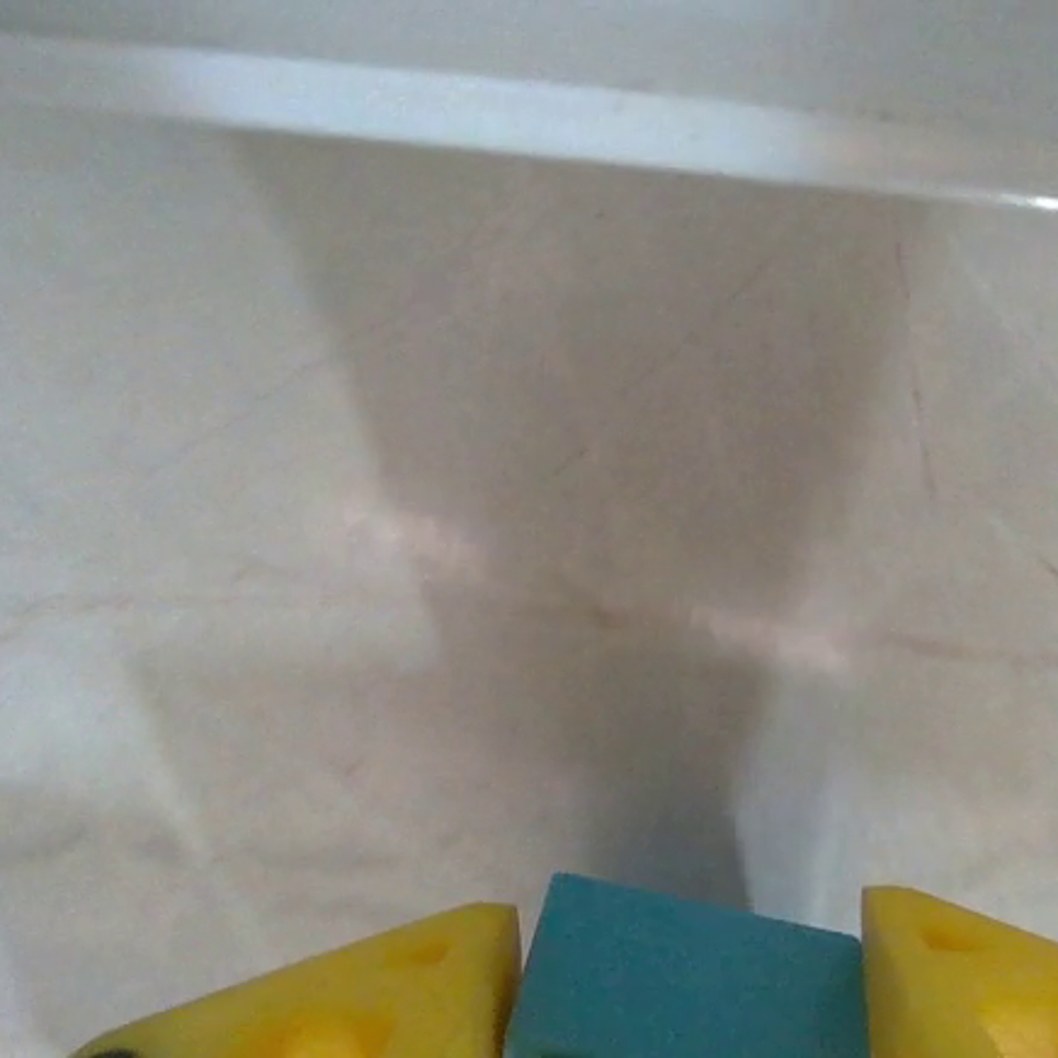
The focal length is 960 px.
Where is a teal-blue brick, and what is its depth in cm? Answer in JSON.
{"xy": [690, 1005], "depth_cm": 8.0}
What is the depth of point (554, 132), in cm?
7.6
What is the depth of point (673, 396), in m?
0.085
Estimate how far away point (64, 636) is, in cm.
10.7
